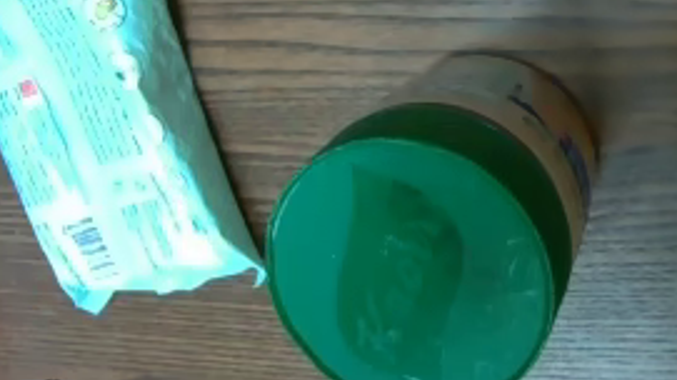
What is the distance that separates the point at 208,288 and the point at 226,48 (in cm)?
9.0

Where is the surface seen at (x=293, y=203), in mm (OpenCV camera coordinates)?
(-9, 3, 179)

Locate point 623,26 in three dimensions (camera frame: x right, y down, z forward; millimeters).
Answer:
(80, -46, 215)

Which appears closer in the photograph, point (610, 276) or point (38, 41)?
point (610, 276)

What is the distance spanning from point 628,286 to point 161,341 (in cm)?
17.6

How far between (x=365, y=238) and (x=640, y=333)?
11.8 cm

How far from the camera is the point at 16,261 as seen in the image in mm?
337

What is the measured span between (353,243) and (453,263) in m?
0.022

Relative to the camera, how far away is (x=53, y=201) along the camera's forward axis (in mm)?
288

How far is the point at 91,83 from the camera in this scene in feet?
0.873

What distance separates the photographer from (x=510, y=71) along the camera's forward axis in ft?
0.704

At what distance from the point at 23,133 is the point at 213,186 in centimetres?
6.4

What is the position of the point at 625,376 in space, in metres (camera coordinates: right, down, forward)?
(0.092, 0.060, 0.253)

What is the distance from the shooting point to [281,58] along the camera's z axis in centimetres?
26.1

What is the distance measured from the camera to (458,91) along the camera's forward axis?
0.189 metres

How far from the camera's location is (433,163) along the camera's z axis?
163 mm

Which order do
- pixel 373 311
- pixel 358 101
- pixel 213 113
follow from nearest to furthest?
pixel 373 311, pixel 358 101, pixel 213 113

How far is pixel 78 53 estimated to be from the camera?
26.1 cm

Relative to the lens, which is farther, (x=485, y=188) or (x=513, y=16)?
(x=513, y=16)

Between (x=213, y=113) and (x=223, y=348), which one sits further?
(x=223, y=348)

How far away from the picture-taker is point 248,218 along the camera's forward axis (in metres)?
0.288

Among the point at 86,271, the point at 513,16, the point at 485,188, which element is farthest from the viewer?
the point at 86,271

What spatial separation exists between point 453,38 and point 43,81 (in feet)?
0.429
